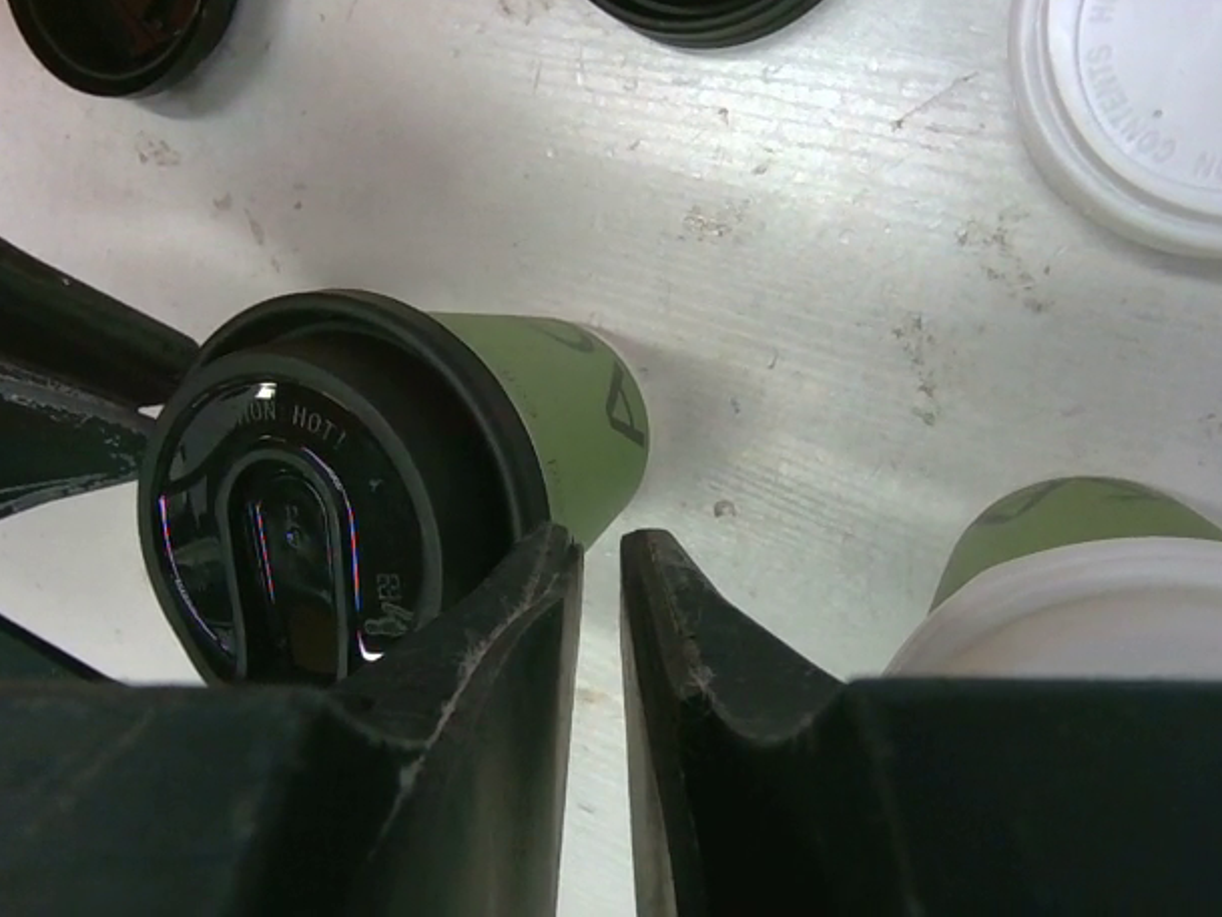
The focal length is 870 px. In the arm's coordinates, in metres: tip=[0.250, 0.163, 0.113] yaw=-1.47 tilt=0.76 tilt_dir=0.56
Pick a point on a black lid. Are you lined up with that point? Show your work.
Black lid: pixel (121, 15)
Going straight down, the gripper lands at: (748, 424)
Gap right in the picture ≈ -0.219 m
Gap up in the picture ≈ 0.128 m
Picture right, in the arm's axes = (cos(yaw), sin(yaw)) = (cos(-1.47), sin(-1.47)) = (0.101, -0.995)
Picture up, in the arm's axes = (-sin(yaw), cos(yaw)) = (0.995, 0.101)
Move = gap right × picture right + gap up × picture up = -0.219 × (0.101, -0.995) + 0.128 × (0.995, 0.101) = (0.105, 0.231) m
Target = tip + move = (0.250, 0.163) + (0.105, 0.231) = (0.355, 0.394) m
Distance to move = √(0.105² + 0.231²) = 0.254 m
Lined up (within 0.02 m)? 0.254 ≥ 0.02, so no
